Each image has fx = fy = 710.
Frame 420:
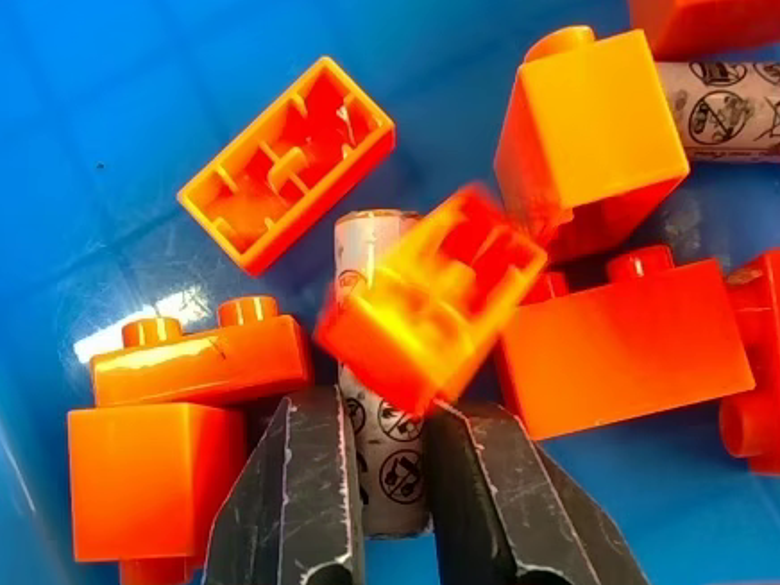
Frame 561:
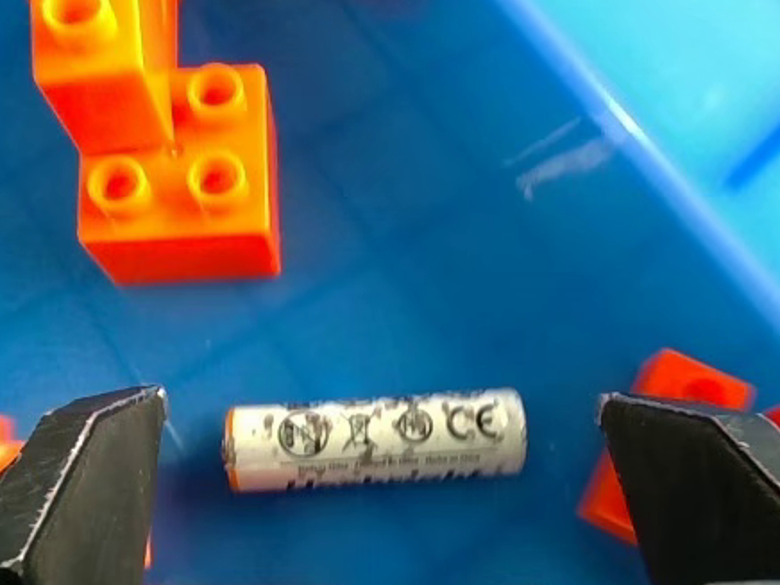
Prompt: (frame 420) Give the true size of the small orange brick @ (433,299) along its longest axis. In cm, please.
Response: 2.8

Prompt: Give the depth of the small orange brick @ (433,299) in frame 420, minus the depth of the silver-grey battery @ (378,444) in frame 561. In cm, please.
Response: -2.4

